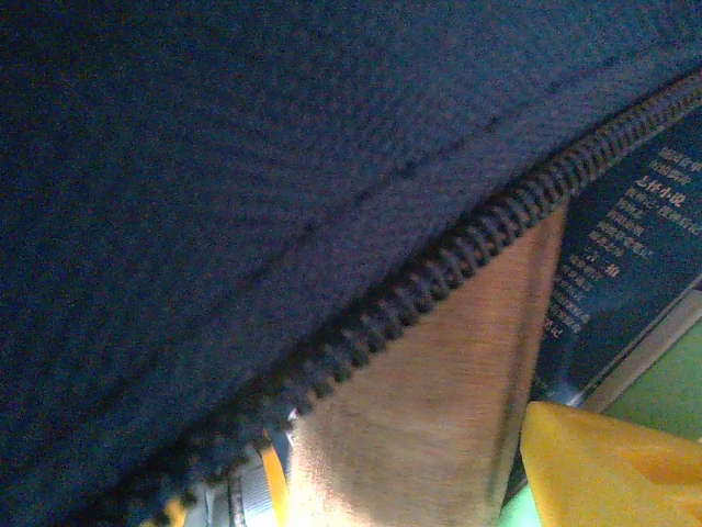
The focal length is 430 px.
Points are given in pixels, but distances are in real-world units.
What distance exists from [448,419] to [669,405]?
0.043 meters

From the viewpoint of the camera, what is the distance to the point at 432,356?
92mm

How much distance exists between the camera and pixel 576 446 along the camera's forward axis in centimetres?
7.1

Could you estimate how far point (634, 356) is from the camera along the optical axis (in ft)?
0.298

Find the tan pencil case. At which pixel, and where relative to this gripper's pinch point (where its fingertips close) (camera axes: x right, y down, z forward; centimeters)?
[439,373], offset (1.7, -1.2, 0.0)

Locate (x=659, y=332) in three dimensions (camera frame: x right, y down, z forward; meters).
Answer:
(0.064, 0.013, 0.088)

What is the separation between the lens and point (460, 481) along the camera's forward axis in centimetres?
9.7

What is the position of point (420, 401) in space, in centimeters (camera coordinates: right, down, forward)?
(1.5, 2.9, 9.4)

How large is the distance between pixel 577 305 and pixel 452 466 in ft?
0.155

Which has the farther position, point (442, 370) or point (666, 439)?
point (442, 370)

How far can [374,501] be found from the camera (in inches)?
4.00

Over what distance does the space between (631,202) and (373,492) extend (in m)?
0.089

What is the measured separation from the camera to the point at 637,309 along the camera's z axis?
92 millimetres

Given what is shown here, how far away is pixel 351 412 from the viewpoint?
0.324 feet

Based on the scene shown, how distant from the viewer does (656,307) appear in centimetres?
9.0

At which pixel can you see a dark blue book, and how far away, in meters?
[642, 253], 0.093 meters

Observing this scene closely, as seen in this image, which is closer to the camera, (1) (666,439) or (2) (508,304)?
(1) (666,439)
